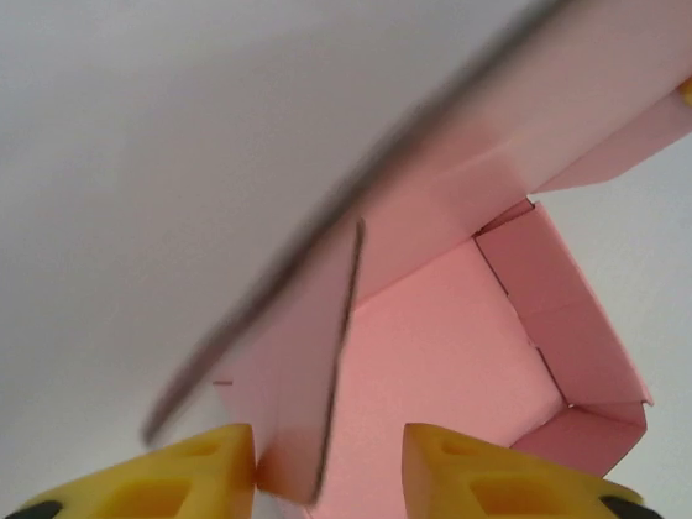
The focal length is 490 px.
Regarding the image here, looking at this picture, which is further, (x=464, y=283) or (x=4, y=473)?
(x=464, y=283)

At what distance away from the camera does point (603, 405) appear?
236 millimetres

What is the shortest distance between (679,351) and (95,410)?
0.304m

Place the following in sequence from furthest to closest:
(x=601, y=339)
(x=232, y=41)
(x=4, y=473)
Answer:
1. (x=232, y=41)
2. (x=601, y=339)
3. (x=4, y=473)

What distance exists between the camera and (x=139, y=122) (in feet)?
0.798

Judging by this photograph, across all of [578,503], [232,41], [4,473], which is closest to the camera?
[578,503]

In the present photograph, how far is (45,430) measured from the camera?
0.634ft

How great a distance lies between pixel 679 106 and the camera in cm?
14.9

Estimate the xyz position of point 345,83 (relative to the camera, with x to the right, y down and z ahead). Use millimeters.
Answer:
(-1, -101, 280)

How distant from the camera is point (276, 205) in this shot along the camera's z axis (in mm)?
247

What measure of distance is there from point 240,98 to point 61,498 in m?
0.232

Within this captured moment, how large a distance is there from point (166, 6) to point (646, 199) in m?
0.307

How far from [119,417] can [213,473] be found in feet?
0.514

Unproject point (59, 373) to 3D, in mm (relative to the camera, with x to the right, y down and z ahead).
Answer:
(-123, 49, 201)

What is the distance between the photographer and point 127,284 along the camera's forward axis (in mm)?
218

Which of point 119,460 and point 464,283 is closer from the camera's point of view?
point 119,460

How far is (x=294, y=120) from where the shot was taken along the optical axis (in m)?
0.264

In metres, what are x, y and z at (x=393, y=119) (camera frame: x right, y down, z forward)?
(0.027, -0.080, 0.280)

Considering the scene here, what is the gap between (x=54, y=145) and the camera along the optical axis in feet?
0.753

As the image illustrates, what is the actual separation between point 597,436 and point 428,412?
0.259 feet

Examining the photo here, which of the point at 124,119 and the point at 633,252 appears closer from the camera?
the point at 124,119

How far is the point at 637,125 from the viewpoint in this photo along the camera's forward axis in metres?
0.163

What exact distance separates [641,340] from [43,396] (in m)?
0.302
